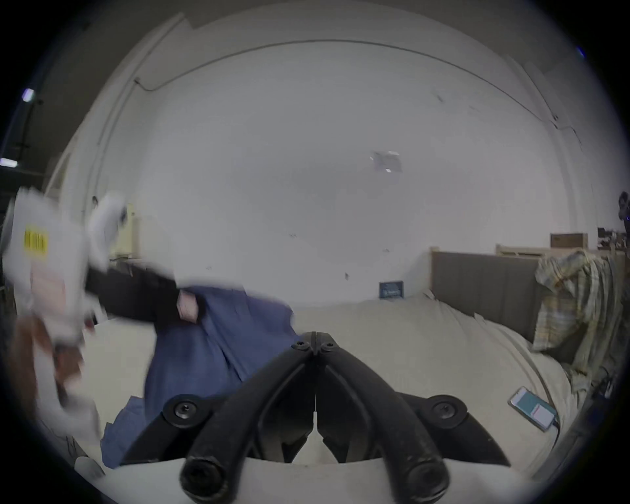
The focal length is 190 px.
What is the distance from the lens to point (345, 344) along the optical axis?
24.91 inches

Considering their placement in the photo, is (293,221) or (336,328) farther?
(293,221)

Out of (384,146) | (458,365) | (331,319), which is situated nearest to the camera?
(458,365)

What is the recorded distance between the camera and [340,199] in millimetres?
1175

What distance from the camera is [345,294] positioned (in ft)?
3.90

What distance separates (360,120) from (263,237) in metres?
1.12

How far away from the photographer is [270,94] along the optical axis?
3.847ft

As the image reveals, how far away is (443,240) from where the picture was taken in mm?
1150

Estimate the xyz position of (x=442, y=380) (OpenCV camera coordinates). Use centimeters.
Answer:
(33.8, 34.0, 34.0)

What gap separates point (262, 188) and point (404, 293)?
1.21 m

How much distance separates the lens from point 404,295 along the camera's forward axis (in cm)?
117.3

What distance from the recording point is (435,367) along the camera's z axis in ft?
1.32

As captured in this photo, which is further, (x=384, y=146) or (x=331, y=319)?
(x=384, y=146)

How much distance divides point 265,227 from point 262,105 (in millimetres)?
1039

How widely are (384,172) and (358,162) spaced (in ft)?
0.62

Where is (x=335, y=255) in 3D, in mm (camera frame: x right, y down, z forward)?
(130, 19, 1186)

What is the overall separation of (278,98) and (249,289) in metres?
1.52

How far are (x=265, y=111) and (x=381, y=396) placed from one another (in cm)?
167.7

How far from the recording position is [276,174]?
3.897ft

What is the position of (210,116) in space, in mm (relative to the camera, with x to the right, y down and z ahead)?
(-929, -1207, 1201)

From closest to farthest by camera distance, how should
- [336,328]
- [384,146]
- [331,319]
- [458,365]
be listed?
[458,365]
[336,328]
[331,319]
[384,146]

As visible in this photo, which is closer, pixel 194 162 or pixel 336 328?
pixel 336 328

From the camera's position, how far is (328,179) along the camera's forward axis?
1.18m
